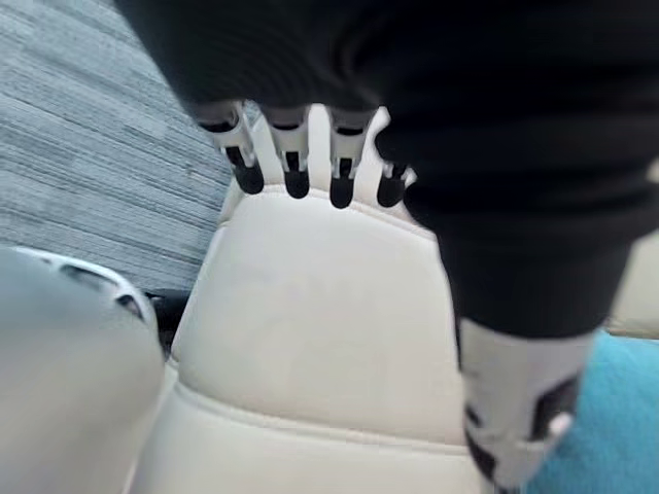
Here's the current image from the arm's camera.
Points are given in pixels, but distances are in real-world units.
Straight-line distance, the spot at pixel (542, 238) to the spot at pixel (45, 207): 80 cm.
Looking through the camera, the spot at pixel (166, 48) is about 6 cm away.
Seen from the camera, the spot at pixel (349, 106) lies at a depth of 7 cm.
